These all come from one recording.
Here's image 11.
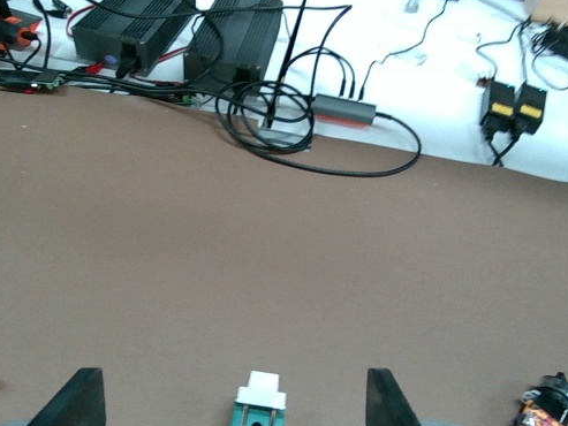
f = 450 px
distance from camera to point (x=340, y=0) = 100 cm
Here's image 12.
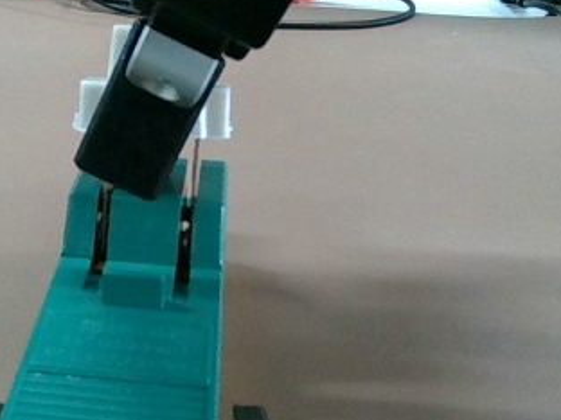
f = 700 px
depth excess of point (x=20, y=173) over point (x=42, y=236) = 4 cm
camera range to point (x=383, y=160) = 33 cm
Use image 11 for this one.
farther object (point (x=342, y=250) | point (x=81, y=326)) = Point (x=342, y=250)
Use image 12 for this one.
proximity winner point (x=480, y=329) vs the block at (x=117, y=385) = The block at (x=117, y=385)
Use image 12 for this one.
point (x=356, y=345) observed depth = 21 cm
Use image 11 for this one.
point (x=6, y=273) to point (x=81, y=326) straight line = 10 cm
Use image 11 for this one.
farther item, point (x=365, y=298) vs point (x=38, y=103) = Point (x=38, y=103)
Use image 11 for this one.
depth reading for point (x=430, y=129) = 72 cm
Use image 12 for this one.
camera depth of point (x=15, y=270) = 22 cm
